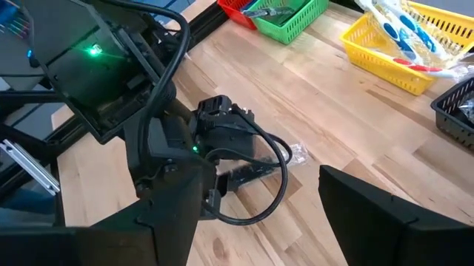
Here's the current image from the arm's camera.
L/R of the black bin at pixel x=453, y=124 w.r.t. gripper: Right
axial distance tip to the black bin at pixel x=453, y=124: 0.172 meters
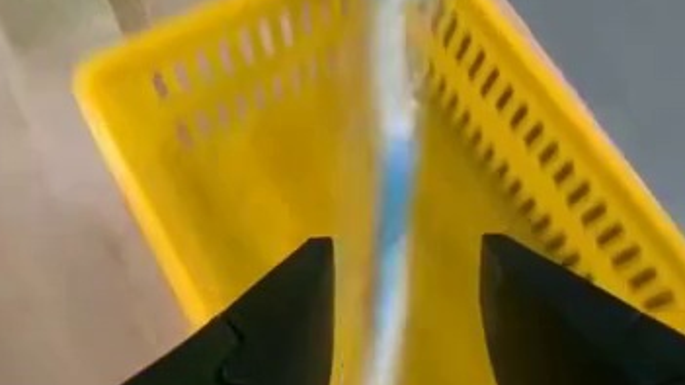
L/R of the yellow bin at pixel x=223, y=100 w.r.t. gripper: Left
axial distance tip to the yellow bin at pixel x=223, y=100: 0.102 meters
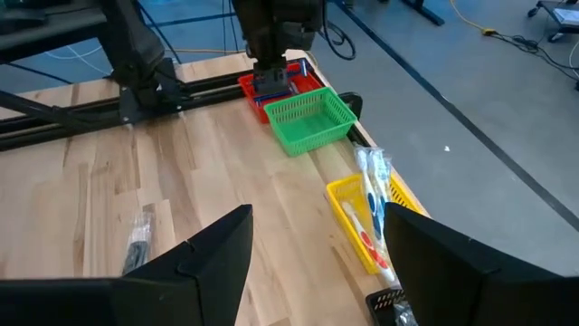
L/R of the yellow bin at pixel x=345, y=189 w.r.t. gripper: Right
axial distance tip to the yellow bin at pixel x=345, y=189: 0.340 meters
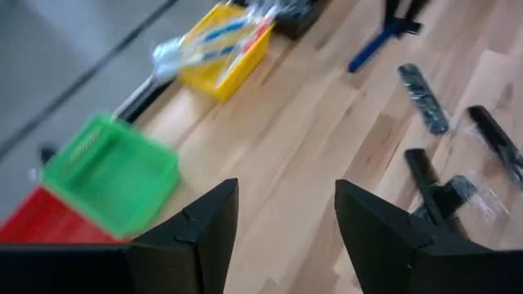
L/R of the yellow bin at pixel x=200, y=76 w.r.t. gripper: Left
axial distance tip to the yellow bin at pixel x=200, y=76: 0.337 meters
